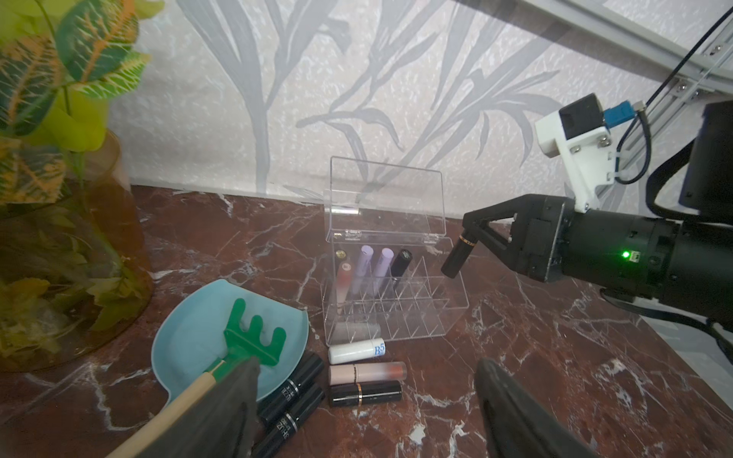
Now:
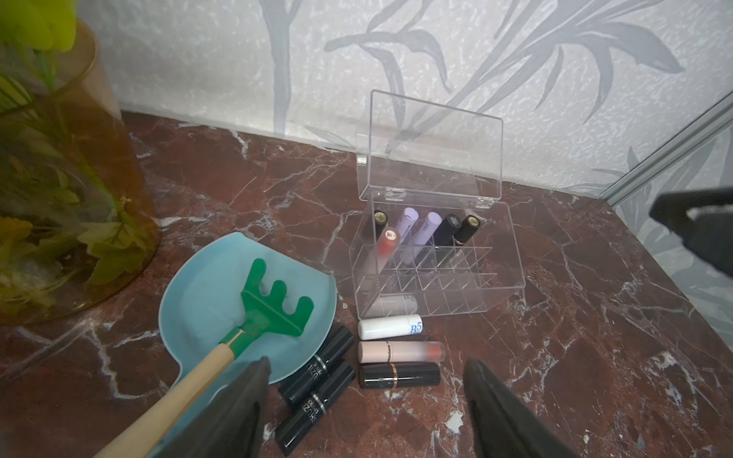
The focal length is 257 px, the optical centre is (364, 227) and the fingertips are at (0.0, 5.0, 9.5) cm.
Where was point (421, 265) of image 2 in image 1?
[384, 295]
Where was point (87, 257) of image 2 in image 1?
[92, 307]
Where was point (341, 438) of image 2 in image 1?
[312, 454]
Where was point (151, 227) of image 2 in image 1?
[147, 280]
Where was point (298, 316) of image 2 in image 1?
[273, 347]
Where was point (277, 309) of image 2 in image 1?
[255, 343]
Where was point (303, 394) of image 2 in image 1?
[277, 414]
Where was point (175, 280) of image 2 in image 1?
[166, 324]
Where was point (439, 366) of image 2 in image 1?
[401, 384]
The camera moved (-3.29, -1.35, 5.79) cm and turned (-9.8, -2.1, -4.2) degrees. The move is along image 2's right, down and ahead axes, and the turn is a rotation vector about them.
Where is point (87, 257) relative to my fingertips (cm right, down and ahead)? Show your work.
In image 1: (92, 307)
Lens distortion: small
Without the rotation = (92, 307) rotated by (9.8, 2.1, 4.2) degrees = (116, 241)
Shift in x = 116 - 87 = 29 px
Pixels from centre = 116 - 364 = -248 px
Depth = (focal length · move right - pixels from centre · move ahead) / shift = (257 · (-3.29) - (-248) · 5.79) / 29 = (-845.53 - (-1435.92)) / 29 = 590.39 / 29 = 20.4 cm
Right of the camera ≈ -22.1 cm
Down from the camera ≈ 2.2 cm
From the fingertips = (right, down, depth) - fingertips = (-22.1, 2.2, 20.4) - (0.0, 5.0, 9.5) = (-22.1, -2.8, 10.9) cm
If I closed now, would that point be between the fingertips? no
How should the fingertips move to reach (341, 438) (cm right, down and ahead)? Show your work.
In image 1: (312, 454)
Lens distortion: small
Without the rotation = (312, 454) rotated by (9.8, 2.1, 4.2) degrees = (314, 381)
Shift in y = 381 - 438 = -57 px
Pixels from centre = 381 - 227 = 154 px
Depth = (focal length · move down - pixels from centre · move ahead) / shift = (257 · (-1.35) - 154 · 5.79) / (-57) = (-346.95 - 891.66) / (-57) = -1238.61 / (-57) = 21.7 cm
Right of the camera ≈ -2.0 cm
Down from the camera ≈ 16.7 cm
From the fingertips = (right, down, depth) - fingertips = (-2.0, 16.7, 21.7) - (0.0, 5.0, 9.5) = (-2.0, 11.7, 12.2) cm
If I closed now, would that point be between the fingertips? no
